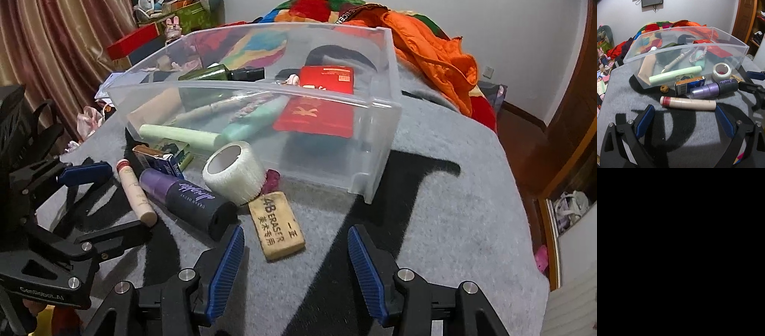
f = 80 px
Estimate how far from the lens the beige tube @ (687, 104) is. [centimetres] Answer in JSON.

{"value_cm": 11.0}

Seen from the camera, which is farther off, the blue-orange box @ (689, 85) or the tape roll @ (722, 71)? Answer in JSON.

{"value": "tape roll"}

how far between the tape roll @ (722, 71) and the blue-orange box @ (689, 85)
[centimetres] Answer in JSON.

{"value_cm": 7.8}

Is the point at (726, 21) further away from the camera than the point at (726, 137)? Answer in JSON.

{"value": true}

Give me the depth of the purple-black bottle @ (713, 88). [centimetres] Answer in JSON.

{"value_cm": 11.7}

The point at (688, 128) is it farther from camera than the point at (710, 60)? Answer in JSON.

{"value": false}

